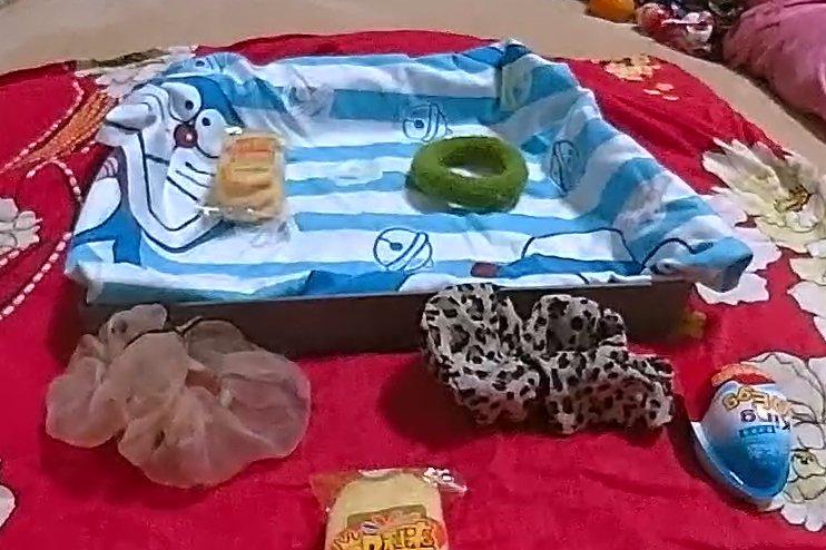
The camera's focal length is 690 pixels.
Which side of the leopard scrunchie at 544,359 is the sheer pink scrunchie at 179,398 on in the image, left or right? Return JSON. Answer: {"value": "left"}
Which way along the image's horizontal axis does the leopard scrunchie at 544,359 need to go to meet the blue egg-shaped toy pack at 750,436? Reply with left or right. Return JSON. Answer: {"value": "right"}
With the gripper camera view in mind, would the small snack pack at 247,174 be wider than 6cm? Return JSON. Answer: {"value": false}
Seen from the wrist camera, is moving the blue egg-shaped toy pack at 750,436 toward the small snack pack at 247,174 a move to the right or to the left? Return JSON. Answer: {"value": "left"}
